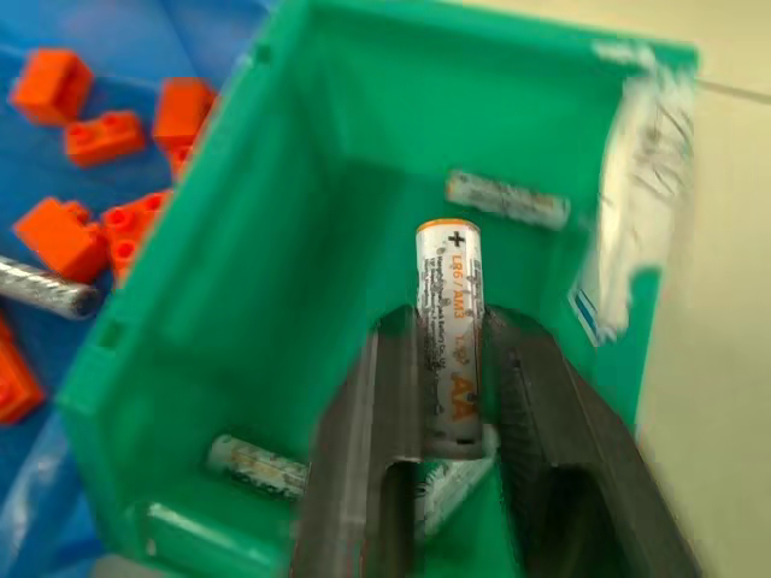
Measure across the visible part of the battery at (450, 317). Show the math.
Actual size ≈ 4.9 cm
Edges: (448, 219), (453, 459)
Size in pixels = √((453 - 448)² + (459 - 219)²) = 240 px
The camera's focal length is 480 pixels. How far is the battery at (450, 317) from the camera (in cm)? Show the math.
Distance from the camera = focal length × actual size / size in pixels = 480 × 4.9 / 240 = 9.8 cm
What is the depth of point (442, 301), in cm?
9.4
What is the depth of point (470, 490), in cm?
15.1
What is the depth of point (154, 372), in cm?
12.1
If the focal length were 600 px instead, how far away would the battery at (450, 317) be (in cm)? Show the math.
Distance from the camera = focal length × actual size / size in pixels = 600 × 4.9 / 240 = 12.2 cm
